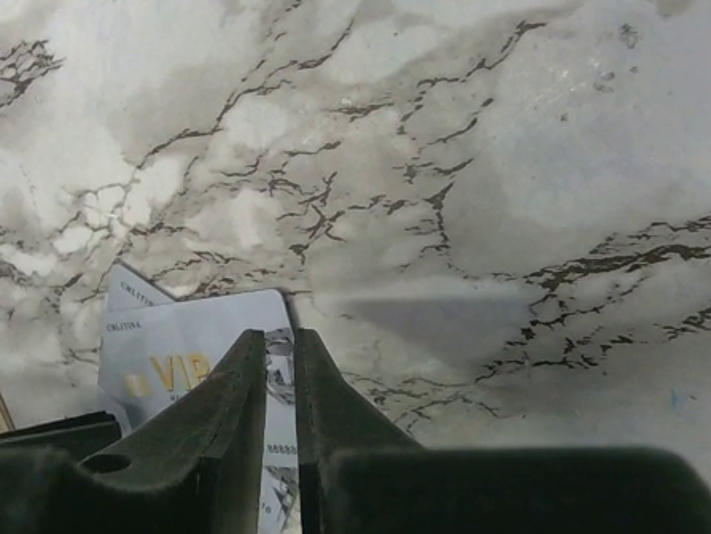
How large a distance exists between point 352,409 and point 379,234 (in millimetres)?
66

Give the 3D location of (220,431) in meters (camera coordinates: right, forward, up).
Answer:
(-0.019, 0.084, -0.022)

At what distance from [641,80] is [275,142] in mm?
85

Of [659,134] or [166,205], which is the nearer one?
[659,134]

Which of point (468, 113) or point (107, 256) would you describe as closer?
point (468, 113)

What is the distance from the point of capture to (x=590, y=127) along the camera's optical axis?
0.402 ft

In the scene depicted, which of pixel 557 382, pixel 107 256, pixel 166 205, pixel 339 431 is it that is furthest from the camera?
pixel 107 256

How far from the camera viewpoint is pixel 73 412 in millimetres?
245

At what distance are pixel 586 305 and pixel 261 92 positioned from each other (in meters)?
0.093

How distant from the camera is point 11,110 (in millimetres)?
215

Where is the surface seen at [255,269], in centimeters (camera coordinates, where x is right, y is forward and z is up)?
(-2.8, 17.5, -0.1)

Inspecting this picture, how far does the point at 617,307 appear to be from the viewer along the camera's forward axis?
0.129 metres

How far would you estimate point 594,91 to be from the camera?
0.396ft

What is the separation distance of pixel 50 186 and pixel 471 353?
159 millimetres

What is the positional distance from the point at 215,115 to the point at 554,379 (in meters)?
0.109

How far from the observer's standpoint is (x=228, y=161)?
0.558 feet

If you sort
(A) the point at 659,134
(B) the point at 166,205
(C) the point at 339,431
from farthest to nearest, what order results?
1. (B) the point at 166,205
2. (A) the point at 659,134
3. (C) the point at 339,431

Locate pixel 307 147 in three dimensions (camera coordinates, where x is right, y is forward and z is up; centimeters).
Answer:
(-1.2, 15.6, 3.0)

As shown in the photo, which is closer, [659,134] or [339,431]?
[339,431]

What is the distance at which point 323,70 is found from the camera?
14.8 centimetres

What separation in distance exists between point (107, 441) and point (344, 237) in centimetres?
11.0

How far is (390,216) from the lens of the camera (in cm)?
14.9

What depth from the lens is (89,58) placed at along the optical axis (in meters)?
0.188
